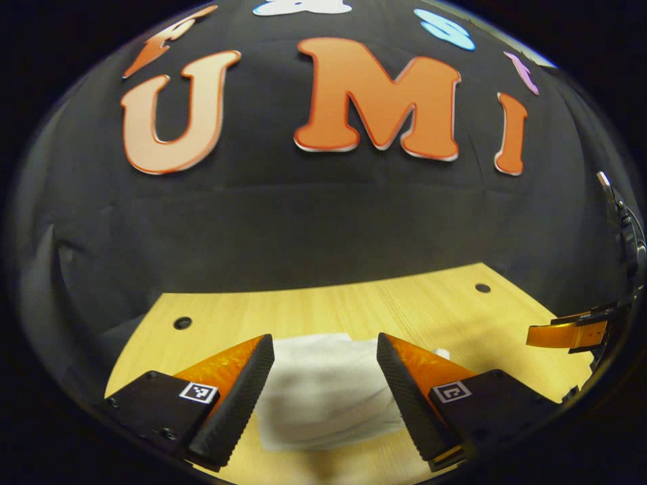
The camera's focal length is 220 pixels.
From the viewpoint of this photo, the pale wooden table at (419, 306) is 44.2 cm away.
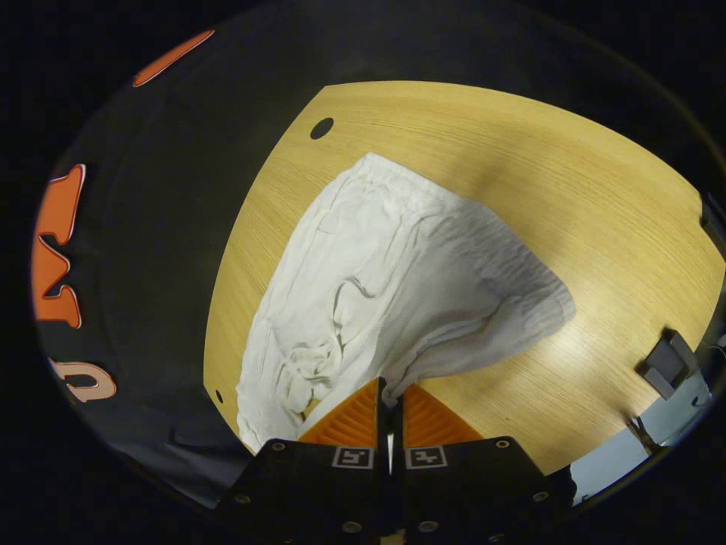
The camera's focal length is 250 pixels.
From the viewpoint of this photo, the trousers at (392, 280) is 23.4 cm away.
